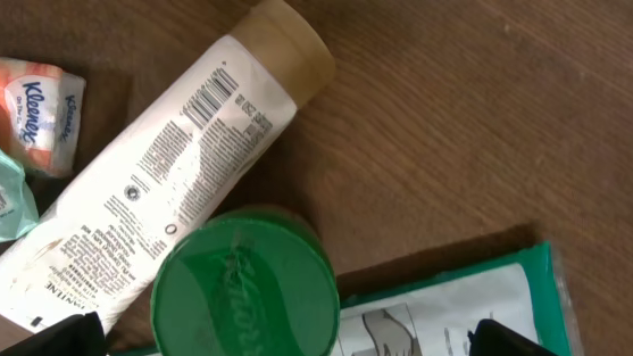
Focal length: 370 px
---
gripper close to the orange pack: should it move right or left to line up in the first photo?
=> left
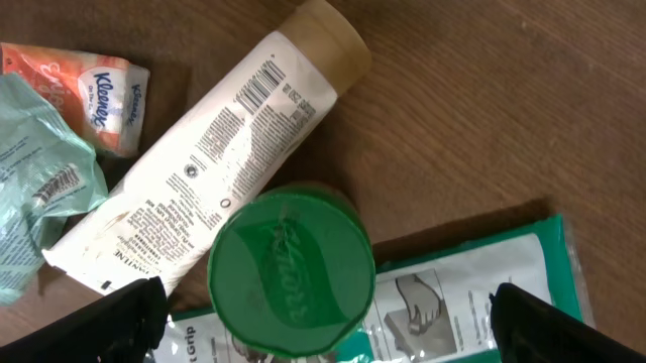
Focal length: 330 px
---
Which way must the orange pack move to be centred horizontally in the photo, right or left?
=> right
